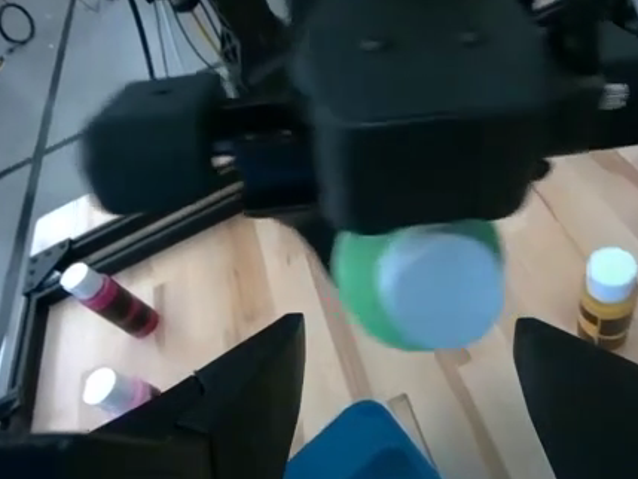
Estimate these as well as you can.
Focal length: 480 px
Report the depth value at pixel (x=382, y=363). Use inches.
around 15.3 in

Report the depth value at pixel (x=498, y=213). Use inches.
around 4.0 in

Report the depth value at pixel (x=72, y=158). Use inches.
around 104.4 in

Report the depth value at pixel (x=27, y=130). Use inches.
around 119.7 in

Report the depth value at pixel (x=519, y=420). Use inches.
around 12.7 in

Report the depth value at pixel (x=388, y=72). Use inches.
around 3.5 in

